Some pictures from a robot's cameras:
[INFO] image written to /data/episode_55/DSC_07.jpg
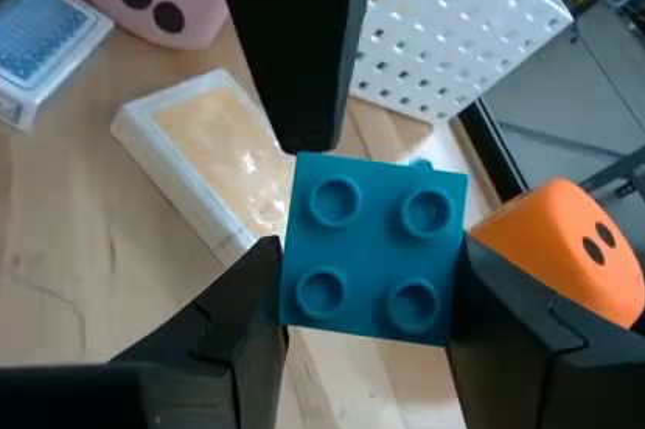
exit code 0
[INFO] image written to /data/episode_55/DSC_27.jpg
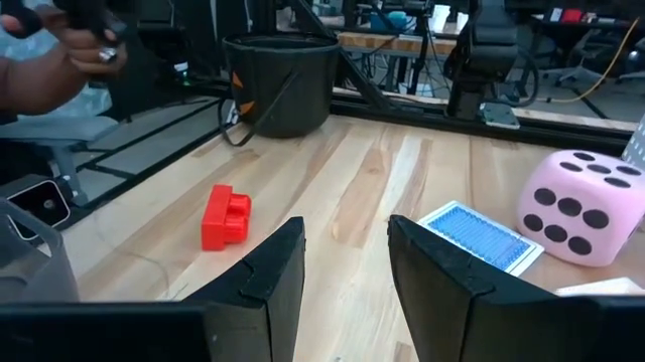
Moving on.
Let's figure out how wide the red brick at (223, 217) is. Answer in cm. 3.9 centimeters.
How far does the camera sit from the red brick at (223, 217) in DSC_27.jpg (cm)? 28.8 centimeters.
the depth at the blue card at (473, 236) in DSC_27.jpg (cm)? 29.1 centimeters.
